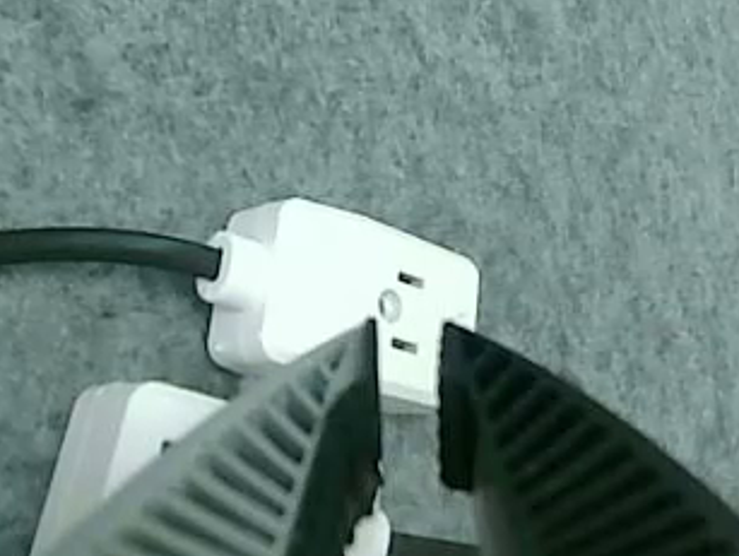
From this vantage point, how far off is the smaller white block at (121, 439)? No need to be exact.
about 13 cm
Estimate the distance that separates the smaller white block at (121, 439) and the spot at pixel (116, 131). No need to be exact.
about 4 cm
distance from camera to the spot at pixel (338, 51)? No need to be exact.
about 18 cm
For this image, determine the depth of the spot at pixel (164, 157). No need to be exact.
about 16 cm
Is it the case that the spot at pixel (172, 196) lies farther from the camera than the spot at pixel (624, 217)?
no
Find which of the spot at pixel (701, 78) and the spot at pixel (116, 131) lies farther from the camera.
the spot at pixel (701, 78)
